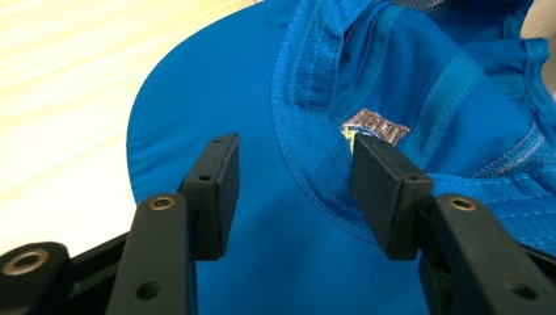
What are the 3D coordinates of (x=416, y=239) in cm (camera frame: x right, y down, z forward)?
(3.8, 2.2, 7.8)

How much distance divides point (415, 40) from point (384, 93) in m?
0.028

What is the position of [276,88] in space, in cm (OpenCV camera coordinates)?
(-0.1, -3.3, 13.7)

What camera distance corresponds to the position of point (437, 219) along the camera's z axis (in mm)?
67

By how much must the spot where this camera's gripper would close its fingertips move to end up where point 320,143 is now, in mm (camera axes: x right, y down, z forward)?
(10, -9, 24)

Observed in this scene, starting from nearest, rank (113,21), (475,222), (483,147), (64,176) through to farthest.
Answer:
(475,222) < (483,147) < (64,176) < (113,21)

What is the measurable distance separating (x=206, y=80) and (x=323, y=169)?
6.6 cm

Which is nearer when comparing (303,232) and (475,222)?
(475,222)

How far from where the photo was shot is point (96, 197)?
0.443ft

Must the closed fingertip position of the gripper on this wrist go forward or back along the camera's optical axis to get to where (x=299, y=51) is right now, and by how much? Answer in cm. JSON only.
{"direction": "forward", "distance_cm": 2.2}

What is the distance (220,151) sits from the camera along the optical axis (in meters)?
0.093

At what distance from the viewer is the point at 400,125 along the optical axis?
0.133 metres

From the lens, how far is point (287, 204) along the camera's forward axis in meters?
0.127

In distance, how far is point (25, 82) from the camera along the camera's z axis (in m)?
0.165

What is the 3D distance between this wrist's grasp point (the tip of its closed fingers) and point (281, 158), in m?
0.023

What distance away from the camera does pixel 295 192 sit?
0.129m

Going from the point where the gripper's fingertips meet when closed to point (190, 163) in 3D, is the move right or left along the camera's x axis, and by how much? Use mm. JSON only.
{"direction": "left", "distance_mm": 48}

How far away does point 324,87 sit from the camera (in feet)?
0.436

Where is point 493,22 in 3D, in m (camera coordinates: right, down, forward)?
(0.120, -0.075, 0.158)

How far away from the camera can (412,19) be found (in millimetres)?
142

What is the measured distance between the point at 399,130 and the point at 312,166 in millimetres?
44

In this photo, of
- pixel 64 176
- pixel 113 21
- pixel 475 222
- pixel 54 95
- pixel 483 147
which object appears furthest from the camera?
pixel 113 21

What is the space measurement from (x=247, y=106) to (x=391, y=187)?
0.256ft

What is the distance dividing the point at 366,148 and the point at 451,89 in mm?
57

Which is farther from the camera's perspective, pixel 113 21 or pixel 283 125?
pixel 113 21

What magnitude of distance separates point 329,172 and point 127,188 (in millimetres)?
97

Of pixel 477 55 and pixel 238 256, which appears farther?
pixel 477 55
